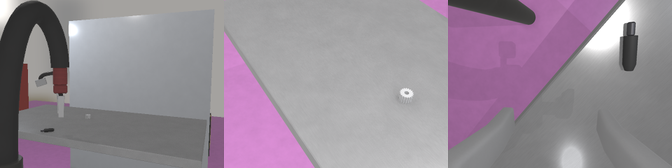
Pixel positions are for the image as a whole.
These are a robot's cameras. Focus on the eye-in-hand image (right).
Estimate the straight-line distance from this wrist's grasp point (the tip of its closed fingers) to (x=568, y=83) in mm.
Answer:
84

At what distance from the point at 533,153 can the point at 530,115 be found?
0.06 metres

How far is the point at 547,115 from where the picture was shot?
21.3 cm

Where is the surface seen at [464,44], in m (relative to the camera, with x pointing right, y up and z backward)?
(-0.618, 0.255, -1.048)

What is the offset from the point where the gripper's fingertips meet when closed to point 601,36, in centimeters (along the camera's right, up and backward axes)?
(5.0, 8.0, -6.1)

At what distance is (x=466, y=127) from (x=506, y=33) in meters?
0.78

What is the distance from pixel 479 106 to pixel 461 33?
0.51 metres

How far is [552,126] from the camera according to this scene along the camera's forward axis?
0.715 ft

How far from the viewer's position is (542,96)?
20.5 centimetres

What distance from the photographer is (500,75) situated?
110.4 cm

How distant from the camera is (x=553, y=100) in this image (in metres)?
0.21

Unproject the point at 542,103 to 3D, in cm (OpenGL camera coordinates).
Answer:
(-2.2, -2.5, -20.8)

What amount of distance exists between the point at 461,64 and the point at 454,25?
0.25 m

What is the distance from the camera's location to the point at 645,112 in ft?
0.68

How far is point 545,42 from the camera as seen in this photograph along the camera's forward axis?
1.03 metres

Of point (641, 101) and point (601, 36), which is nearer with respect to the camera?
point (601, 36)

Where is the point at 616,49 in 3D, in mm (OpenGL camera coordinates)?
(65, 40, -186)

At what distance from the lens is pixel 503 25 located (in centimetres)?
100.7

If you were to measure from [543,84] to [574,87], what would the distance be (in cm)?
92.5

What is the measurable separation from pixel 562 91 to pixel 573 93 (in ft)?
0.05

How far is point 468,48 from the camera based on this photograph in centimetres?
105.5
